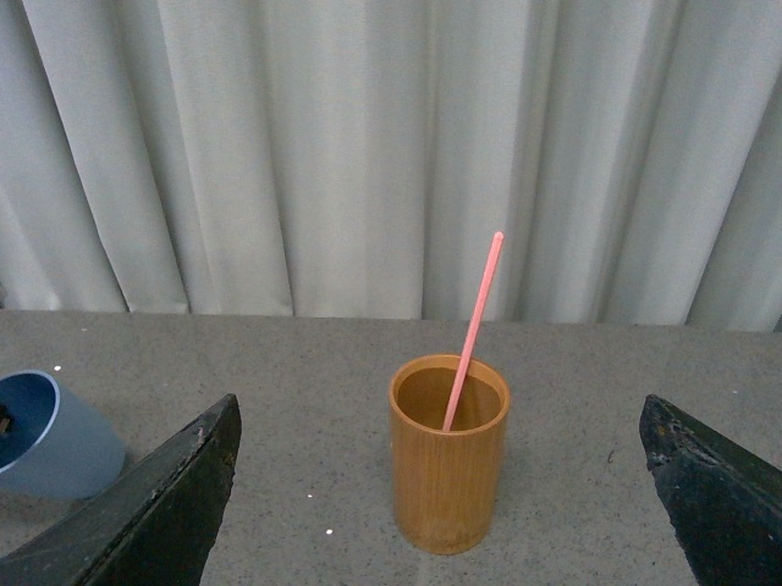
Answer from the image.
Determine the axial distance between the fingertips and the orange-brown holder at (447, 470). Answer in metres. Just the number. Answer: 0.143
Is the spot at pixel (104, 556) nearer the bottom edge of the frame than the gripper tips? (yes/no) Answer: Yes
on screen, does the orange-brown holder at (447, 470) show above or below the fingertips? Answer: Below
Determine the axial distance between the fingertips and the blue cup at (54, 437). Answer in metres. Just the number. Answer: 0.166
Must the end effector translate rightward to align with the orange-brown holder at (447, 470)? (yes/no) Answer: Yes
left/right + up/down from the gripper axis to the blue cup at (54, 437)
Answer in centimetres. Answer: left by 24.4, down by 18.3
